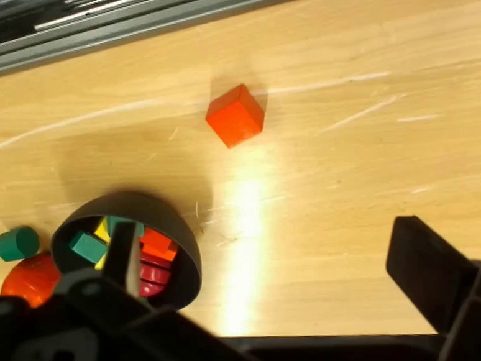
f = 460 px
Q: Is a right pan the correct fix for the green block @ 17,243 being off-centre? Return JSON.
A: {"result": "no"}
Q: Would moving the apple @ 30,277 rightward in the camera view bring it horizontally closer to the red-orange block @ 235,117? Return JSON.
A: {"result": "yes"}
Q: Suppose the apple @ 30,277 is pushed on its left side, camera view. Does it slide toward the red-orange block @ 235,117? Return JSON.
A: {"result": "yes"}
